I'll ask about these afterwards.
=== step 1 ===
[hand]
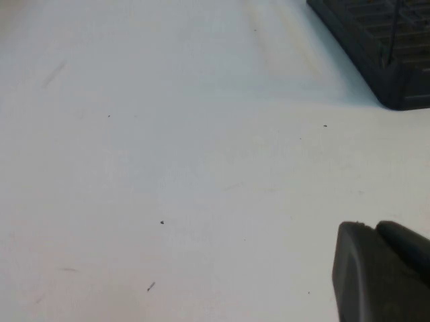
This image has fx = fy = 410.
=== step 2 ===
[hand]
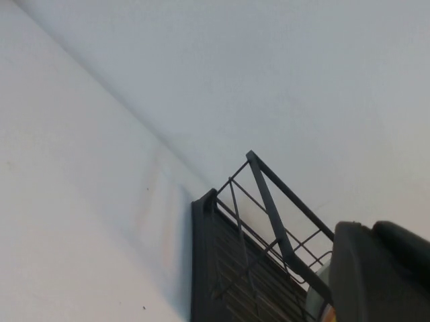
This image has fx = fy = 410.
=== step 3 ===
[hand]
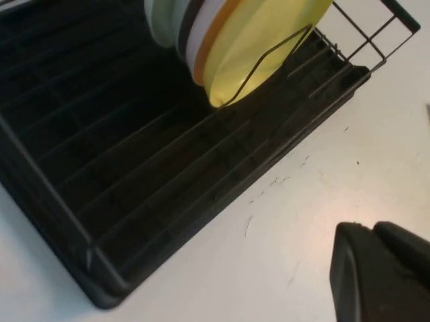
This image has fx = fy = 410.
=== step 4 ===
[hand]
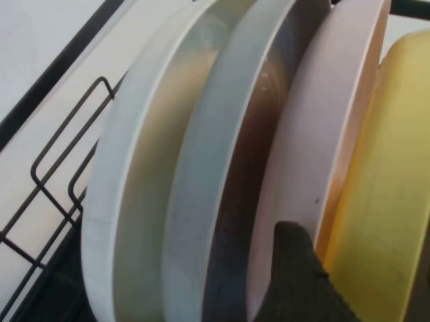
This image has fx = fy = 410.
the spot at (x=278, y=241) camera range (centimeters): 10.5
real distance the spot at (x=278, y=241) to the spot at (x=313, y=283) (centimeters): 1.9
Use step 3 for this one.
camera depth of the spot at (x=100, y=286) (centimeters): 33.7
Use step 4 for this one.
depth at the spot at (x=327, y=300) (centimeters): 8.1
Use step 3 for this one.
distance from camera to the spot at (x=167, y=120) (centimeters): 42.1
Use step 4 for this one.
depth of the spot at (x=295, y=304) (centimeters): 7.9
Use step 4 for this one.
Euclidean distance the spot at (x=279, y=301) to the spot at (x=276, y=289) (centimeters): 0.4
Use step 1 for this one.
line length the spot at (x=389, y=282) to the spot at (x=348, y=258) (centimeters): 1.7
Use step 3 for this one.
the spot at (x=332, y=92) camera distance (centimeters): 49.4
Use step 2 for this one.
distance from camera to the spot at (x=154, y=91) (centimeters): 66.4
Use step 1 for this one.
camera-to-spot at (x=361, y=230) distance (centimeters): 11.3
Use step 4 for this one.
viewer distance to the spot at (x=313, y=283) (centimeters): 8.7
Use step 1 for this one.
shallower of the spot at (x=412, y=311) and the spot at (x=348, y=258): spot at (x=412, y=311)
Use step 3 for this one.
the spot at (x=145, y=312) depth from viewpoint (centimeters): 36.2
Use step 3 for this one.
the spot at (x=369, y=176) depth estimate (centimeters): 49.1
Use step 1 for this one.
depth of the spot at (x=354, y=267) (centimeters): 9.7
